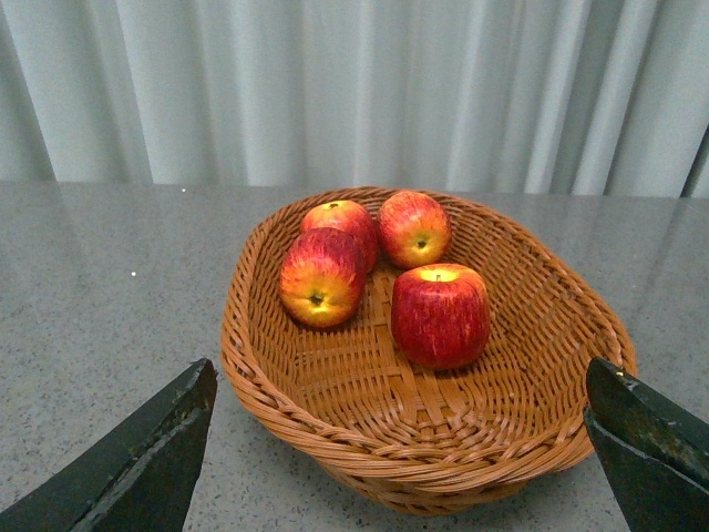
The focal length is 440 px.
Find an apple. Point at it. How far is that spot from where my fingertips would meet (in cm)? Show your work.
Where the fingertips would meet: at (393, 365), depth ≈ 10.2 cm
Apple: at (439, 299), depth ≈ 26.9 cm
Ahead = object depth − fingertip depth = 26.9 − 10.2 = 16.7 cm
Right of the fingertips ≈ 4.3 cm
Down from the fingertips ≈ -0.5 cm
Distance = √(ahead² + right² + down²) = √(16.7² + 4.3² + (-0.5)²) = 17.3 cm
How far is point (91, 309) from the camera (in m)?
0.381
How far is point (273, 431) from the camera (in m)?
0.190
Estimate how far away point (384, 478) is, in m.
0.172
